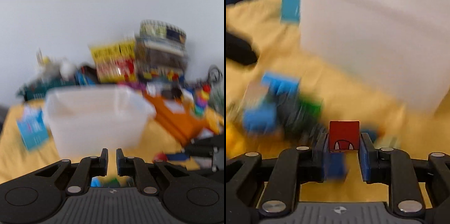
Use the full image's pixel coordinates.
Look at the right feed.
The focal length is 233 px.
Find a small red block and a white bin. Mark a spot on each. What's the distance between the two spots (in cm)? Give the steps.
Small red block: at (344, 135), depth ~ 14.3 cm
White bin: at (377, 37), depth ~ 28.4 cm
Gap in the image plane ~ 10.0 cm
Depth gap = 28.4 - 14.3 = 14.1 cm
Total distance = sqrt(gap in the image plane**2 + depth gap**2) = sqrt(10.0**2 + 14.1**2) = 17.3 cm
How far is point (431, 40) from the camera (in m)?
0.242
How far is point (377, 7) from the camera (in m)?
0.259
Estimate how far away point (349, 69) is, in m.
0.344
